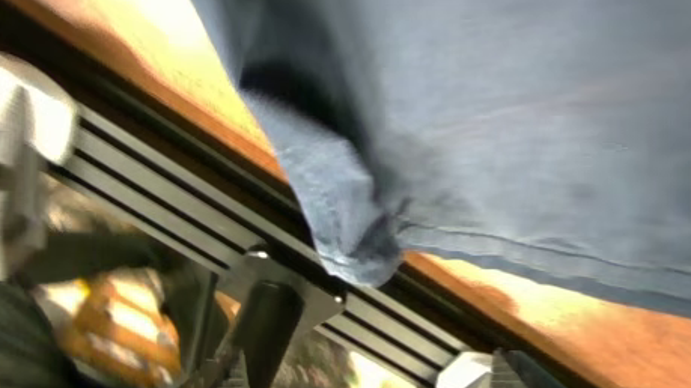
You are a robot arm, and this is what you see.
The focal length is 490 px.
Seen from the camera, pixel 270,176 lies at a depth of 0.192 m.
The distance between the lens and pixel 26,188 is 0.202 m.
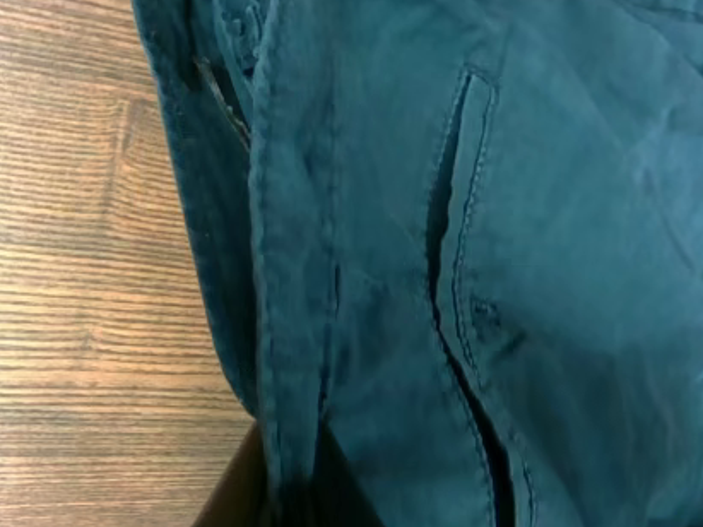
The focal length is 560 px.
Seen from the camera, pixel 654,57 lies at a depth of 0.243 m.
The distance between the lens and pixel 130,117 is 0.166 m.
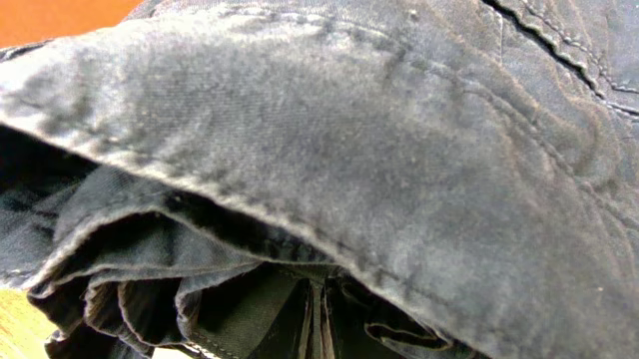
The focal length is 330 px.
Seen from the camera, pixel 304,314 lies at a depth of 0.074 m.
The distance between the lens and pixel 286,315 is 0.070 m.
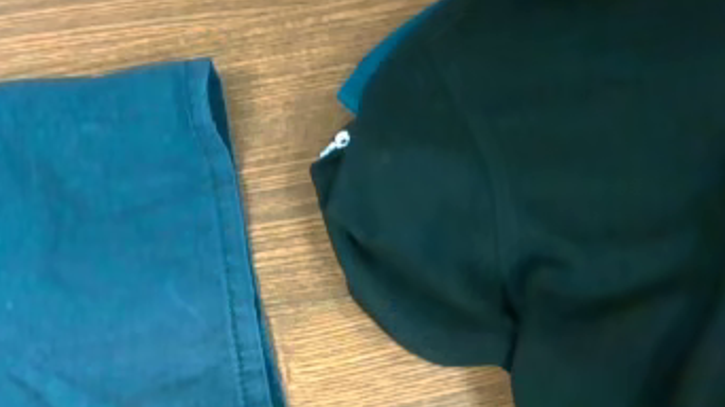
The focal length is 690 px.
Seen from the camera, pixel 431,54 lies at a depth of 0.329 m.
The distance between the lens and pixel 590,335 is 0.305 m.
